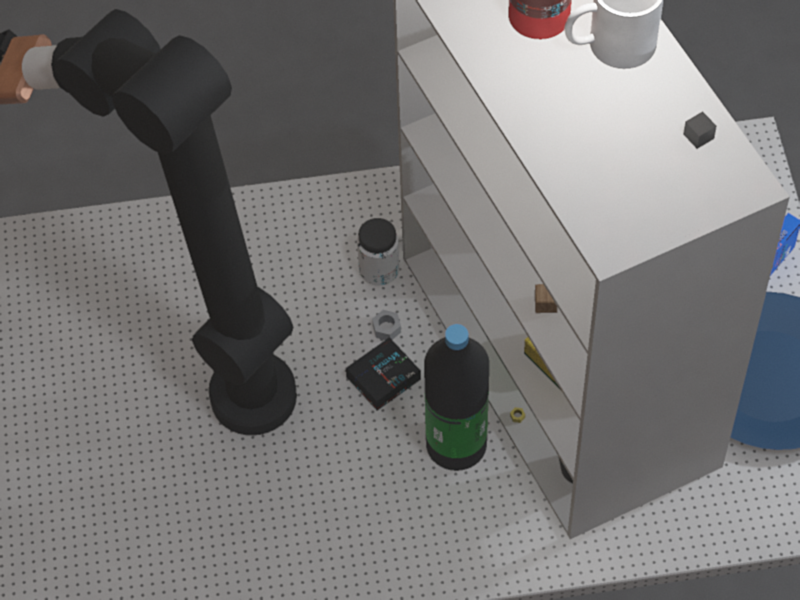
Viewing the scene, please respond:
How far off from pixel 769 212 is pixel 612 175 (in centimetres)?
18.4

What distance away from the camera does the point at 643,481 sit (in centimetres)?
285.0

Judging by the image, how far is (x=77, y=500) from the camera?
9.656 ft

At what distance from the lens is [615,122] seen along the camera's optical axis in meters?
2.423

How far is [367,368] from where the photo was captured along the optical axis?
9.877 feet

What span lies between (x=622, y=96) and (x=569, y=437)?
21.36 inches

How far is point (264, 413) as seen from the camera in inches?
116.91

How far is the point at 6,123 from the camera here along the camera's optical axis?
429.6 cm

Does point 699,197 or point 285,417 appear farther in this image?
point 285,417

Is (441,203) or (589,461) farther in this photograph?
(441,203)

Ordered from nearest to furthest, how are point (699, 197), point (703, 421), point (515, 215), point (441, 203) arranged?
point (699, 197)
point (515, 215)
point (703, 421)
point (441, 203)

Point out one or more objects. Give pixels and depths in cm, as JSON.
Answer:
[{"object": "jar", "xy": [378, 251], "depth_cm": 303.5}, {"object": "block", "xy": [544, 300], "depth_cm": 266.1}]

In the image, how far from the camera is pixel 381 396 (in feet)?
9.796

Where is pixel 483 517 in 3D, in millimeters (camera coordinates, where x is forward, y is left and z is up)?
(2916, -117, -306)

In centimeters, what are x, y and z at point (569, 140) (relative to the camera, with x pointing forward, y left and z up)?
(241.1, -19.7, 18.5)

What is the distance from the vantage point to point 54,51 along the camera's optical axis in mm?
2723

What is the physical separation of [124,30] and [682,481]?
0.994 m

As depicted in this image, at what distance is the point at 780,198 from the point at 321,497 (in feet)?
2.903
